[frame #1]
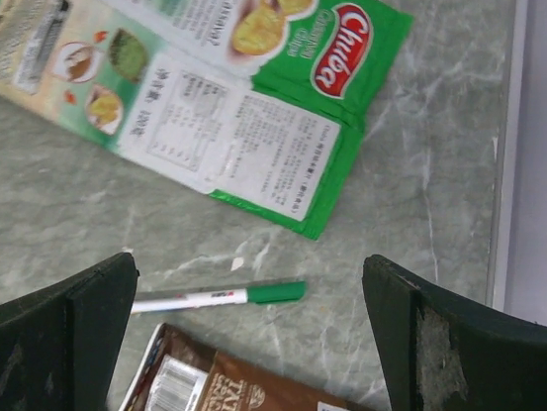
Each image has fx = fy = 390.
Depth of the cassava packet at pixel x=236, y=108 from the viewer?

27.6cm

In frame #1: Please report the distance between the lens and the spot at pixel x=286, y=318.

28.2cm

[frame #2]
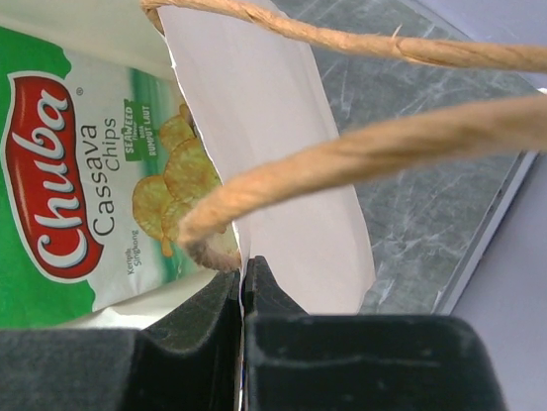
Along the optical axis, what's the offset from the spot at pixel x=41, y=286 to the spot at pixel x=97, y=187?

4.3cm

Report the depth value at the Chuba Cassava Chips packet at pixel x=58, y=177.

26.2cm

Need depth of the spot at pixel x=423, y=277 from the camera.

44.7cm

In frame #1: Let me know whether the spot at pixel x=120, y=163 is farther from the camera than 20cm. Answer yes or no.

yes

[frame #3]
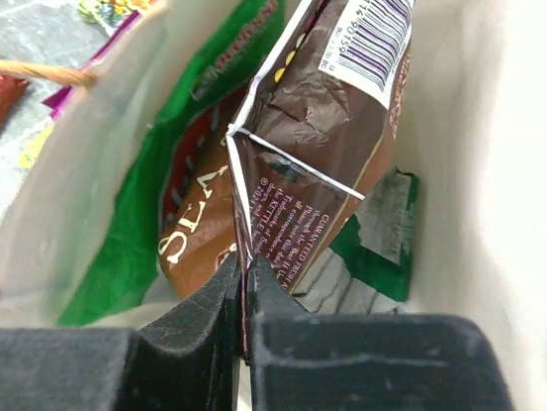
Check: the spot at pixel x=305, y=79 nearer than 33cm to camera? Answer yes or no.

yes

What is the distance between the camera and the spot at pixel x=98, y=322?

17.0cm

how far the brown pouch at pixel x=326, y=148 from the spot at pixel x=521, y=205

11.1cm

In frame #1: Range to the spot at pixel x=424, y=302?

9.4cm

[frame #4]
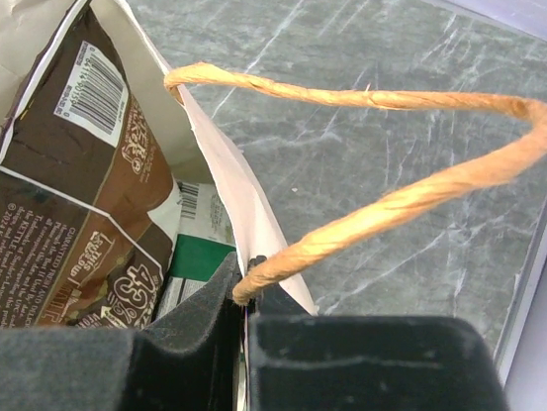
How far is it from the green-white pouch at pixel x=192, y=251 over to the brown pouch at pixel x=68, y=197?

17.0cm

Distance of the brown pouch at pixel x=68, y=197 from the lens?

19.5cm

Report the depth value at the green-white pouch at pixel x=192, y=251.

35.5cm

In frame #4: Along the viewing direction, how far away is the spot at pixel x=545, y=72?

45.9cm

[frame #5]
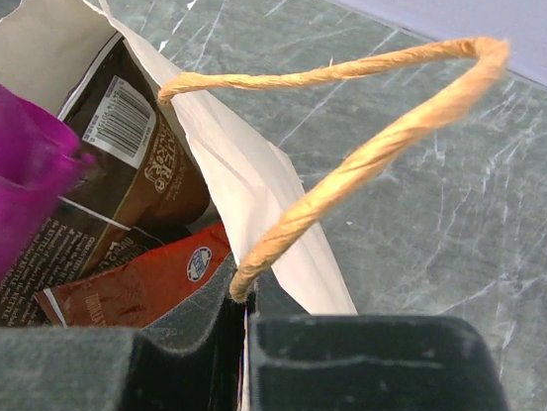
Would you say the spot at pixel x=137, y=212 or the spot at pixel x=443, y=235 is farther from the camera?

the spot at pixel x=443, y=235

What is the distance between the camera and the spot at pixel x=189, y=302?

9.3cm

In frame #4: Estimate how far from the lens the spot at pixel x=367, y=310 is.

42.5cm

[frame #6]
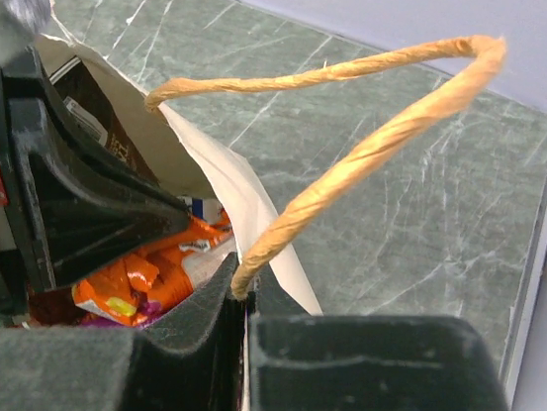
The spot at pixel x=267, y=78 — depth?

53.0cm

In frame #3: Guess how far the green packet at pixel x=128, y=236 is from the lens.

16.9cm

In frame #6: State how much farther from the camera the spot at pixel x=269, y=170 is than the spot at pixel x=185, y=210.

26.2cm

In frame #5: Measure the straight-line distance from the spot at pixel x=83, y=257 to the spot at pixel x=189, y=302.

13.5cm

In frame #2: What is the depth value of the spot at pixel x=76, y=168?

27.3cm

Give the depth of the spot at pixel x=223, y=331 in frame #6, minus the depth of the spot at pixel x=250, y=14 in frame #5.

-47.1cm

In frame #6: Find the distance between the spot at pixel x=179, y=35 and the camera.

55.0cm

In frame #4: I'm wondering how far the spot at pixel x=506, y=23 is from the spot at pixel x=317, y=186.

29.8cm

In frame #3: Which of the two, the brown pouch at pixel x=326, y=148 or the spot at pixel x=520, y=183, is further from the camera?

the spot at pixel x=520, y=183

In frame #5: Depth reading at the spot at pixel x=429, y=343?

3.3cm

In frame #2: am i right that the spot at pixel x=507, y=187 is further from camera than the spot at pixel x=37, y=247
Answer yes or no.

yes

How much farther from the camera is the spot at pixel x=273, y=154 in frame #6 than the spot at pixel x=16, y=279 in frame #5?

32.1cm

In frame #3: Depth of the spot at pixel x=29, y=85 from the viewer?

42.1cm

